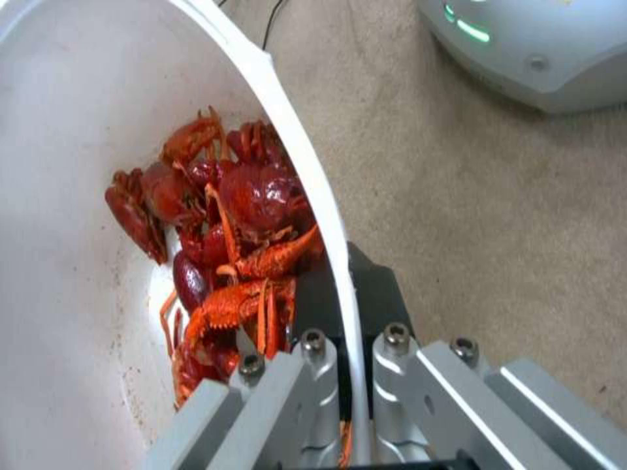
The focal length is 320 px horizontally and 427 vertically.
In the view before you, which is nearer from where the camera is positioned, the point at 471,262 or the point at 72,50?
the point at 72,50

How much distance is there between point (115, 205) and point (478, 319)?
2.185 feet

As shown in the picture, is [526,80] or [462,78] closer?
[526,80]

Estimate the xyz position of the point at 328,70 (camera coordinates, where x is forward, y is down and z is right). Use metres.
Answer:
(0.908, -0.361, 0.042)

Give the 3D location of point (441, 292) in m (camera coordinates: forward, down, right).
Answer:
(0.703, 0.087, 0.280)

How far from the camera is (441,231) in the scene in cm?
71.4

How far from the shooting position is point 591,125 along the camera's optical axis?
58.5 centimetres

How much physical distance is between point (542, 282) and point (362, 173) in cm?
42.3

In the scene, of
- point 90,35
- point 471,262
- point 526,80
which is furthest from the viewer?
point 471,262

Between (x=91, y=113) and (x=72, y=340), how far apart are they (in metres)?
0.11

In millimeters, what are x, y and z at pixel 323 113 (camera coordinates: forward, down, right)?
(903, -267, 29)

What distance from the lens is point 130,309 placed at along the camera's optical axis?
0.22 metres

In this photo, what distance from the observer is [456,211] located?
70.1 cm

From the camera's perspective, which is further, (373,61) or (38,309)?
(373,61)

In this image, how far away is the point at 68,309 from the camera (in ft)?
0.66

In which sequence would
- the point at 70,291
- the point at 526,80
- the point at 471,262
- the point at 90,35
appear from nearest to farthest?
the point at 90,35, the point at 70,291, the point at 526,80, the point at 471,262

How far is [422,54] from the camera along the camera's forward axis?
768mm

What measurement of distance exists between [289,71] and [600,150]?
76.4cm

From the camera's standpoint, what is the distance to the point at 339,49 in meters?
0.90

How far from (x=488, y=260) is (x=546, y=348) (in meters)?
0.15

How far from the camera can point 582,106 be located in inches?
21.69

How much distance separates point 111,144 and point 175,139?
41mm

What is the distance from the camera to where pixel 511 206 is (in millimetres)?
645
